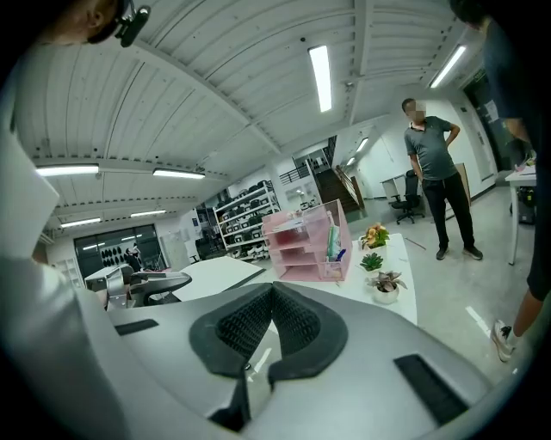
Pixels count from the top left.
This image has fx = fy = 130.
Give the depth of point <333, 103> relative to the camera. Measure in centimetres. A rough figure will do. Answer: 206 centimetres
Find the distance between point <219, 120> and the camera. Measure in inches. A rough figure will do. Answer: 72 inches
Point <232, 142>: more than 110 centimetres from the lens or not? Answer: yes
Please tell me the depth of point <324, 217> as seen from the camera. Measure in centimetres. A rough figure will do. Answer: 64 centimetres
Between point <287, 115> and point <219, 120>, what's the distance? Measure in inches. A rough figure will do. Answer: 52 inches
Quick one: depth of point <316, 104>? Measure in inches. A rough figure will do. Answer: 80 inches
